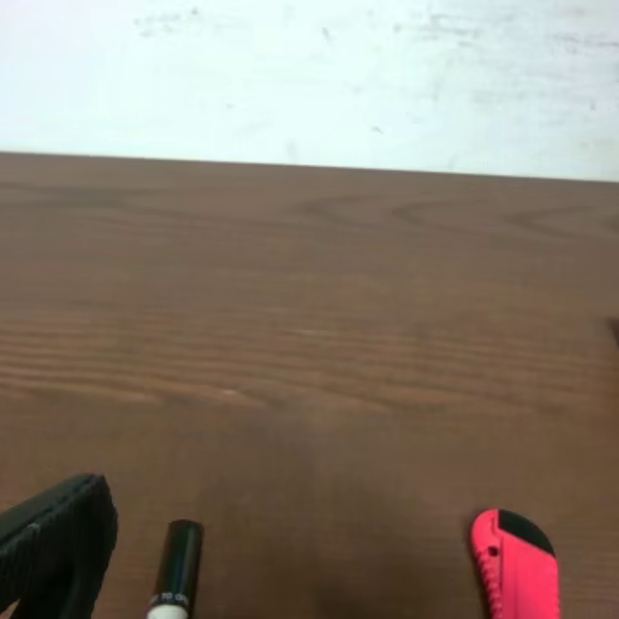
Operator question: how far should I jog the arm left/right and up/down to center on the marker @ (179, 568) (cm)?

Just 7.8 centimetres to the left and 12.6 centimetres down.

